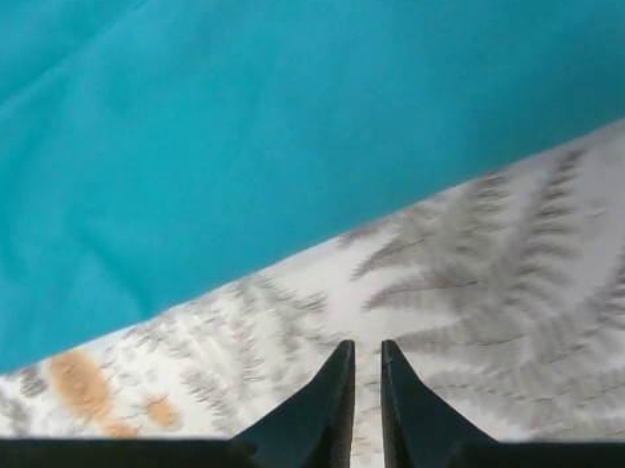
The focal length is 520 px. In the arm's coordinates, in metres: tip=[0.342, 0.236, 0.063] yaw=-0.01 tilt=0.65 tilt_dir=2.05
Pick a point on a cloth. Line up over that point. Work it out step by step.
Cloth: pixel (168, 124)
Spot straight below the gripper: (411, 299)
Error right in the image ≈ -0.096 m
Error up in the image ≈ 0.061 m
Image right, in the arm's axes = (cos(yaw), sin(yaw)) = (cos(-0.01), sin(-0.01)) = (1.000, -0.010)
Image up, in the arm's axes = (-sin(yaw), cos(yaw)) = (0.010, 1.000)
Move = error right × image right + error up × image up = -0.096 × (1.000, -0.010) + 0.061 × (0.010, 1.000) = (-0.095, 0.062) m
Target = tip + move = (0.342, 0.236) + (-0.095, 0.062) = (0.247, 0.298) m
Distance to move = √((-0.095)² + 0.062²) = 0.113 m
Lined up before the move (within 0.02 m)? 0.113 ≥ 0.02, so no
